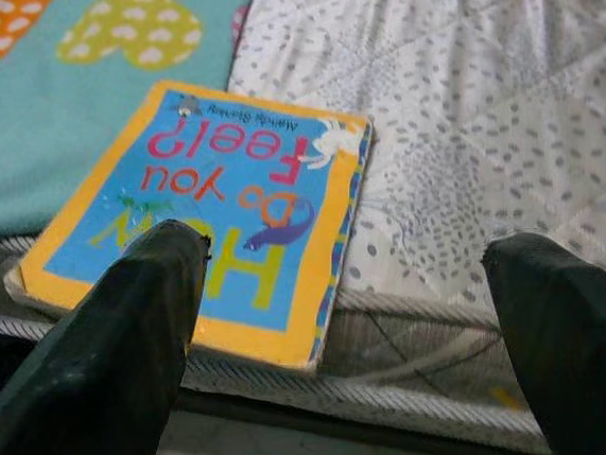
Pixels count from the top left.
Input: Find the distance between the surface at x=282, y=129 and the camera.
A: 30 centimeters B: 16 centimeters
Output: A: 30 centimeters
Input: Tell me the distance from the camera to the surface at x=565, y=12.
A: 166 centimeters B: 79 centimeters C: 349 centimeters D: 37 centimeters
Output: D: 37 centimeters
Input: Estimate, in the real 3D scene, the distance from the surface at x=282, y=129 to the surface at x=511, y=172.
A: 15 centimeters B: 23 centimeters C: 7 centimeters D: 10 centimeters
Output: A: 15 centimeters
